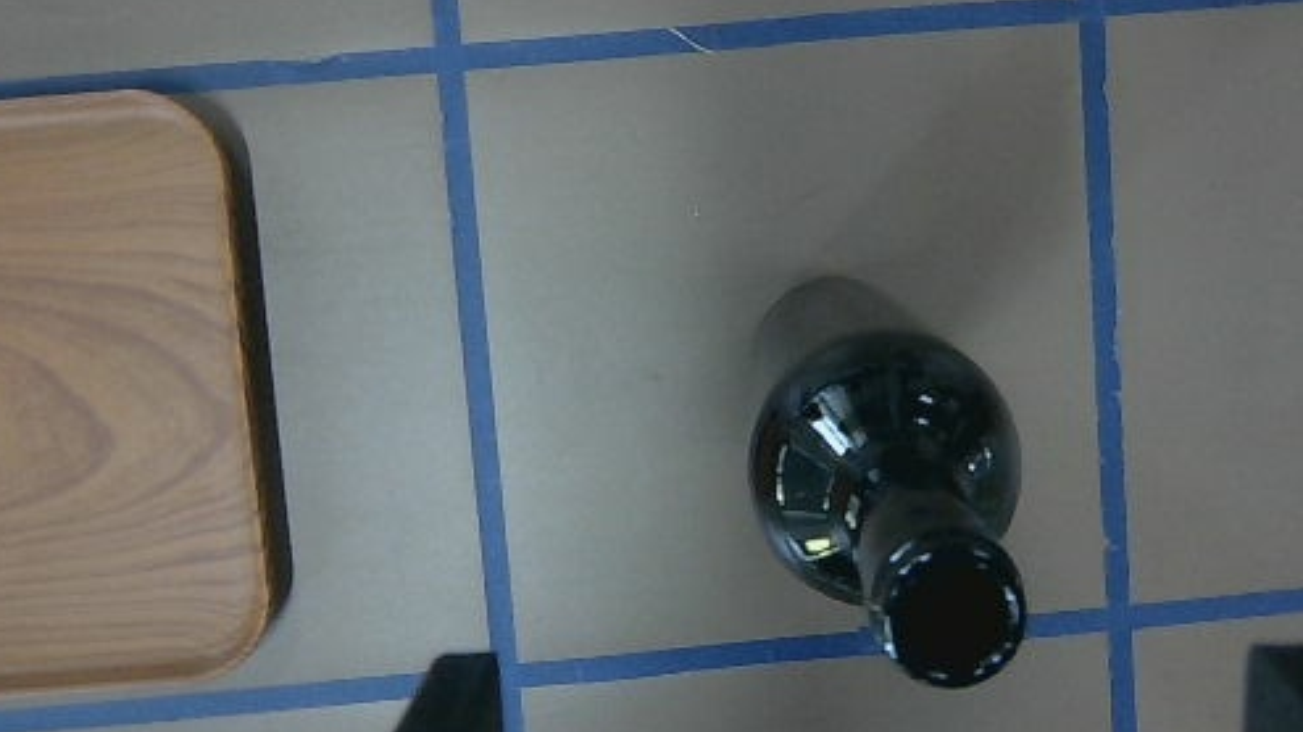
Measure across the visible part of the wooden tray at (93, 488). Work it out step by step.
Actual size ≈ 22.5 cm
Edge pixels: (98, 96), (98, 680)
Size in the image = 680 - 96 = 584 px
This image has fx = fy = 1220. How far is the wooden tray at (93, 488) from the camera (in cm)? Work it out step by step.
Depth = focal length · actual size / size in the image = 1220 · 22.5 / 584 = 47.0 cm
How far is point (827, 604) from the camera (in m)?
0.479
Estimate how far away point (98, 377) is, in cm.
46.2
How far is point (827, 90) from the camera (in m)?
0.462
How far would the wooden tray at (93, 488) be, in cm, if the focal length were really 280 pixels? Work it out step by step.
Depth = focal length · actual size / size in the image = 280 · 22.5 / 584 = 10.8 cm
